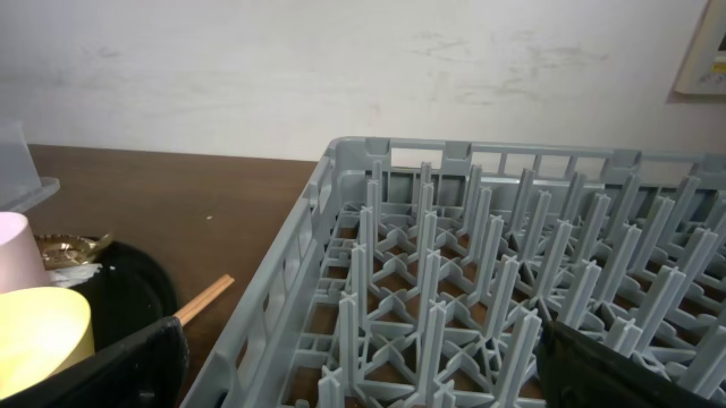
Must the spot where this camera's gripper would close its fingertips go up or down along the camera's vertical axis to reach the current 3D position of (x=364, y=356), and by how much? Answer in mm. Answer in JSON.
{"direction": "down", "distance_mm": 79}

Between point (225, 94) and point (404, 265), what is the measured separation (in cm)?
44.5

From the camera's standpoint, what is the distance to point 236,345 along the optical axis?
181 millimetres

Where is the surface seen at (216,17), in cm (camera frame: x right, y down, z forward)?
(-21.9, -28.3, 55.7)

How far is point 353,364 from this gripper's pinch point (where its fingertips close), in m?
0.163

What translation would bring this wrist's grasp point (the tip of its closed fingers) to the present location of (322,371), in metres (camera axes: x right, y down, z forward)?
(-0.027, 0.087, 0.170)

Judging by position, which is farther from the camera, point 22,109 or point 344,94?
point 22,109

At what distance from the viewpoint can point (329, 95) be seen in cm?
58.8

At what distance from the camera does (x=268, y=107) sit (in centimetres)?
61.3

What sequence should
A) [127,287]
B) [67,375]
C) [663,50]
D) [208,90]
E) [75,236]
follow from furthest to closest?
[208,90], [663,50], [75,236], [127,287], [67,375]

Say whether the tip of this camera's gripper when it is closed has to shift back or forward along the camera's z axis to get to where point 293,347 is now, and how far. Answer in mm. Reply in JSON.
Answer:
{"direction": "forward", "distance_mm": 173}

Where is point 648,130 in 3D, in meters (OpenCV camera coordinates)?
(0.426, -0.107, 0.538)

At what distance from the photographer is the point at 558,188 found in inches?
15.57

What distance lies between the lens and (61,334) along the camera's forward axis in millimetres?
266

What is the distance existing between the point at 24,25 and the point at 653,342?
955 mm

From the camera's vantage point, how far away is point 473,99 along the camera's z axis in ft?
1.822

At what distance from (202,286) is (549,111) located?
52.5 centimetres

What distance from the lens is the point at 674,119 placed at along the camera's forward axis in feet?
1.725

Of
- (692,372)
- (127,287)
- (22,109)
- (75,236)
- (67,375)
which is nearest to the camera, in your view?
(67,375)

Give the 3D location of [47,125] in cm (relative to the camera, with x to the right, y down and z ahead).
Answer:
(-60.1, -15.0, 70.0)

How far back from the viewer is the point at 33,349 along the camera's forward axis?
276 millimetres

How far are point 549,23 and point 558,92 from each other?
0.097m

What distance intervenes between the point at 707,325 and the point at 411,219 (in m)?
0.277

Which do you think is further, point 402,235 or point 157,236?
point 157,236

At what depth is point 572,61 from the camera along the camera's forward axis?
1.678 feet

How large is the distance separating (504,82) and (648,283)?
321 mm
